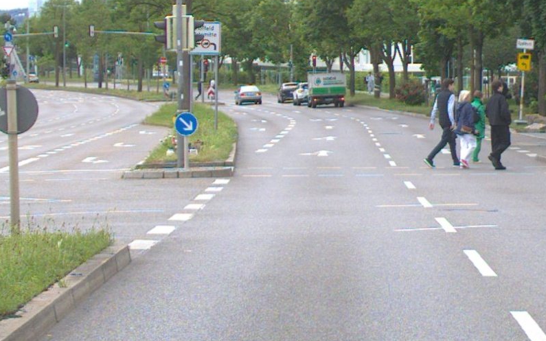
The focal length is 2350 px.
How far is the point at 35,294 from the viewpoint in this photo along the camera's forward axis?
15.0 meters

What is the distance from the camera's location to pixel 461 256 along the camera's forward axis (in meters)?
21.5

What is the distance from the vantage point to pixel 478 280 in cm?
1871

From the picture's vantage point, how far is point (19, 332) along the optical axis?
13.3 meters

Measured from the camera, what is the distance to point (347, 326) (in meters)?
15.0

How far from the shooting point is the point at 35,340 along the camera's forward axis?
523 inches

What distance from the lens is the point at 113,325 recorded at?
587 inches

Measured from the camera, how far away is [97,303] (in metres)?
16.0

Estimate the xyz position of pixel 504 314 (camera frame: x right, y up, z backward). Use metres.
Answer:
(1.57, -0.97, -15.94)

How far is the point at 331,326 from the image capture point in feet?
49.1

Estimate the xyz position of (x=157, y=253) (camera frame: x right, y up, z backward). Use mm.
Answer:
(-1045, -749, -21455)
